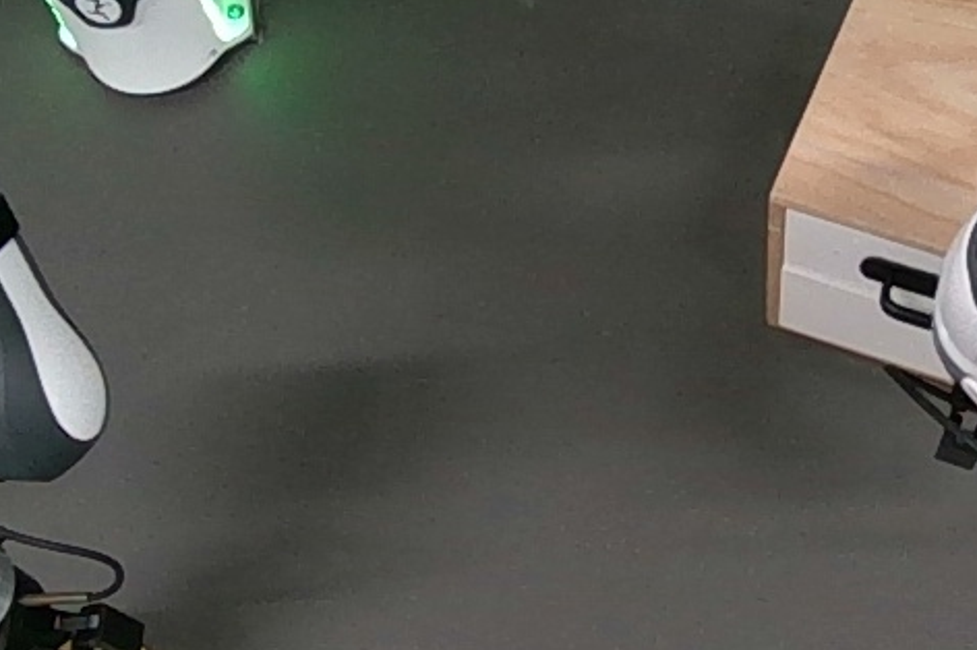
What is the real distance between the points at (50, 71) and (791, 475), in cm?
80.5
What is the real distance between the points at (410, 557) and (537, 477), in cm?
12.2
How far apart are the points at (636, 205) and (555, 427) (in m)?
0.221
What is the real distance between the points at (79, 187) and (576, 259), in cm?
46.7
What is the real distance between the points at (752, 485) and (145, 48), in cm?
67.6
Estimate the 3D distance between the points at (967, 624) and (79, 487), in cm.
74.2
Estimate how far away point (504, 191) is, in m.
1.215
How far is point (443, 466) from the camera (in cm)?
112.6
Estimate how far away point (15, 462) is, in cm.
77.5
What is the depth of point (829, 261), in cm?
101.2
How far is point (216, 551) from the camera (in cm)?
110.6
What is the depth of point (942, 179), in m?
0.957
